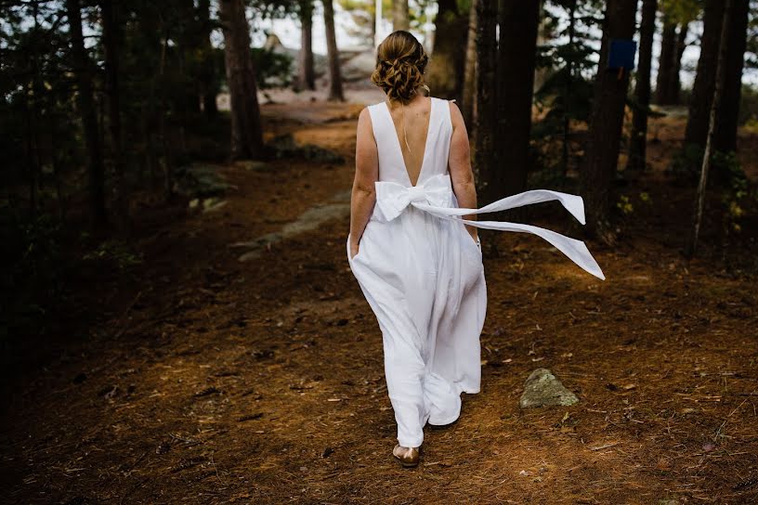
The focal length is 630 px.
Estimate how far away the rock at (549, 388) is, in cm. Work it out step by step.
Edge pixels: (519, 399), (578, 399)
True size ≈ 40.5 cm
Size in pixels = 578 − 519 = 59 px
Distance = focal length × true size ÷ size in pixels = 630 × 40.5 ÷ 59 = 432.5 cm
